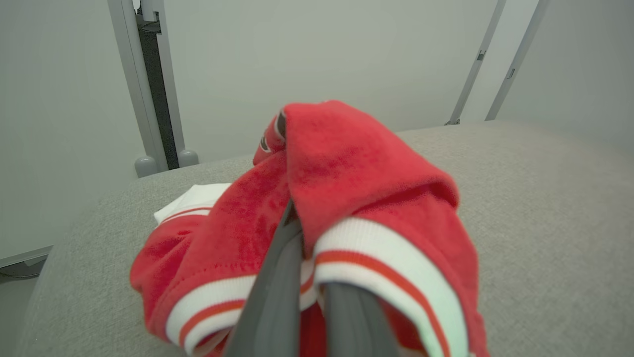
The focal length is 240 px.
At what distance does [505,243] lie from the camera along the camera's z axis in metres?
0.193

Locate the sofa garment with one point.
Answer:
(346, 188)

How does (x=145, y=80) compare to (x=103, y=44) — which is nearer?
(x=103, y=44)

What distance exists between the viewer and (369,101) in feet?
2.473

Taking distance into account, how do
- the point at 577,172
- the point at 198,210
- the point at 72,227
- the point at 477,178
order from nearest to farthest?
the point at 198,210 → the point at 72,227 → the point at 477,178 → the point at 577,172

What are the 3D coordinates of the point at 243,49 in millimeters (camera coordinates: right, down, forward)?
(-143, -260, 488)

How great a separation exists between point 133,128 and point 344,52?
50.5 cm

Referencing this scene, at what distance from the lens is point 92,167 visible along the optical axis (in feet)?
1.466

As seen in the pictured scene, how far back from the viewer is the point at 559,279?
166 millimetres

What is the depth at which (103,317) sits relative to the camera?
0.140 meters

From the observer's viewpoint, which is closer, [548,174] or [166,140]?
[548,174]

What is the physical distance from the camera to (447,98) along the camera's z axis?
0.985 meters

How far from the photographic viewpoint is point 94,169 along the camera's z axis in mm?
452

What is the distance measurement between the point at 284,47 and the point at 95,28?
0.327 metres

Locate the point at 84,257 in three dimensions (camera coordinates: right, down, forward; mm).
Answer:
(-178, 61, 181)

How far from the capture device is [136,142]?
0.470 meters

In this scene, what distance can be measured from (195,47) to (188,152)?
216mm

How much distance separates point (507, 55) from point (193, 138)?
0.989m
